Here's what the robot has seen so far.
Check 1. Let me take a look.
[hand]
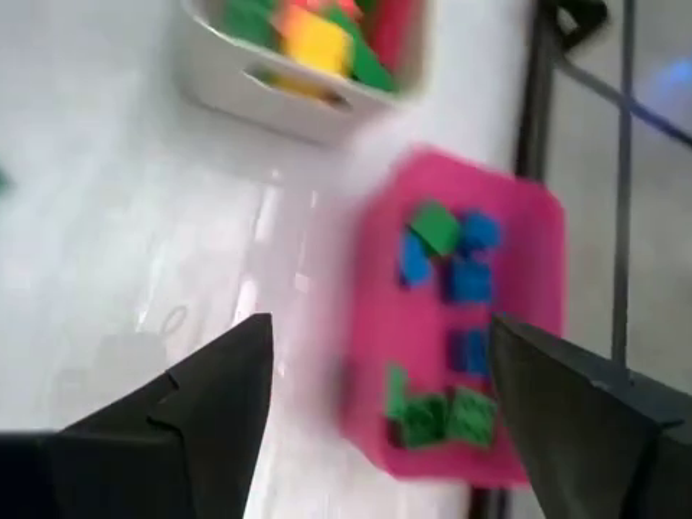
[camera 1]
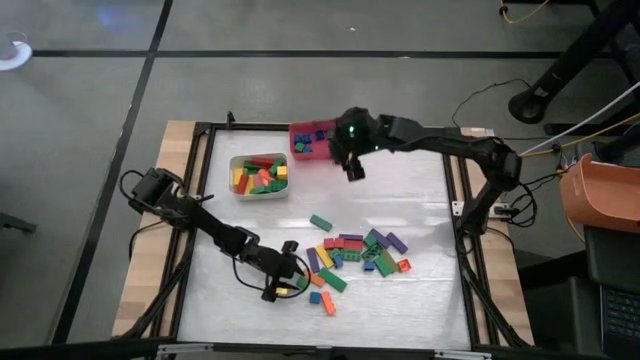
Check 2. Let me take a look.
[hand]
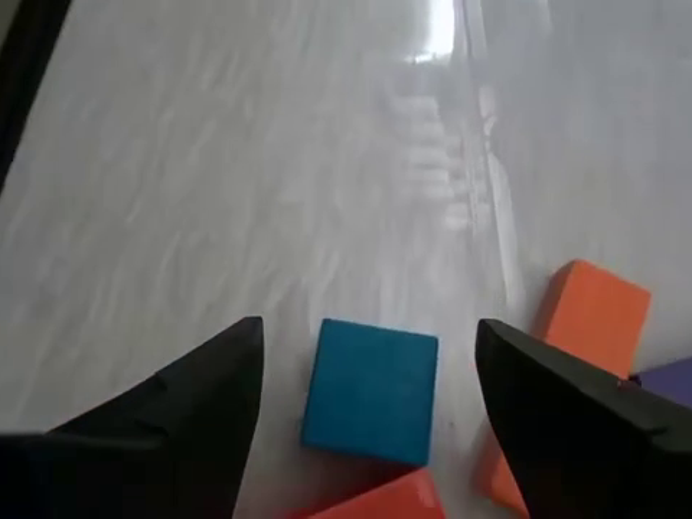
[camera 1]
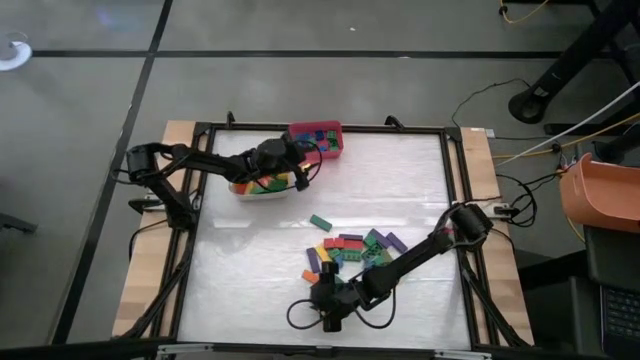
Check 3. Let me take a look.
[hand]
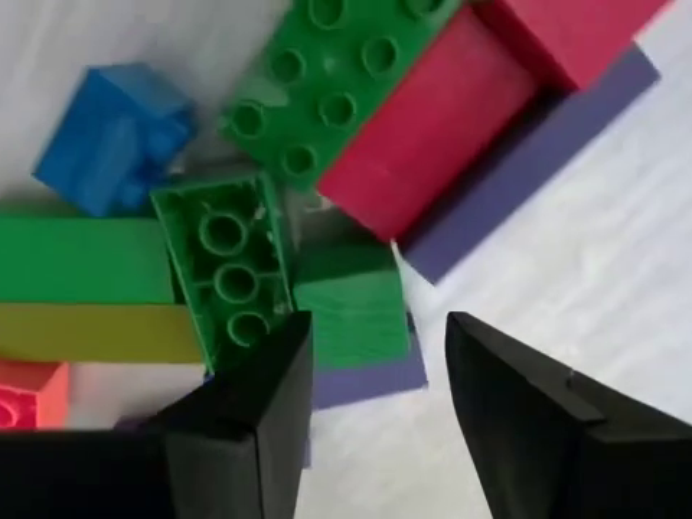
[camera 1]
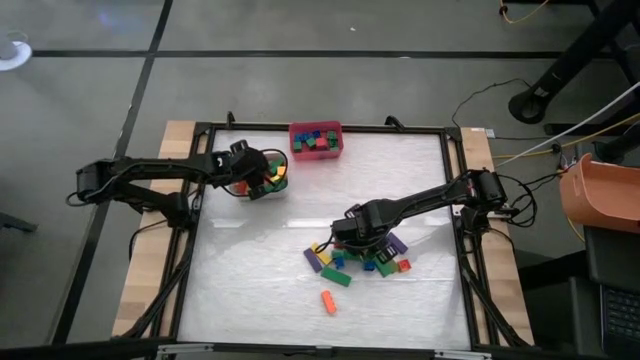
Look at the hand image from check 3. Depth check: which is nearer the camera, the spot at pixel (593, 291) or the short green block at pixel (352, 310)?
the short green block at pixel (352, 310)
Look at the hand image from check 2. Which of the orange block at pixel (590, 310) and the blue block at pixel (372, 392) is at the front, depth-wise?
the blue block
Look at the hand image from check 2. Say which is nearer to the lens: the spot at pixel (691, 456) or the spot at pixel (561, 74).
the spot at pixel (691, 456)
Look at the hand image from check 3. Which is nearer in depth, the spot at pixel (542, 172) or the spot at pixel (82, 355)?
the spot at pixel (542, 172)
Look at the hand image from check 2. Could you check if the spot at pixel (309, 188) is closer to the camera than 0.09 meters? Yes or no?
no
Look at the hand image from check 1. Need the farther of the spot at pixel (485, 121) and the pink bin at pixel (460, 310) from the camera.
the spot at pixel (485, 121)
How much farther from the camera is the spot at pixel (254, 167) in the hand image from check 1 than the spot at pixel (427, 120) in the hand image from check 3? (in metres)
0.182 meters
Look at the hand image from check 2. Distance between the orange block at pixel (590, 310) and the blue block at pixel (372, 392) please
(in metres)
approx. 0.070 meters
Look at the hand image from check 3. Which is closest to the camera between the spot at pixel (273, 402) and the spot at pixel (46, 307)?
the spot at pixel (273, 402)
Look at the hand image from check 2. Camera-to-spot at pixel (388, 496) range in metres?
approx. 0.101 meters
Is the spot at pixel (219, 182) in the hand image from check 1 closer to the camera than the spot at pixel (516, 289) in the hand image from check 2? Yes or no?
no
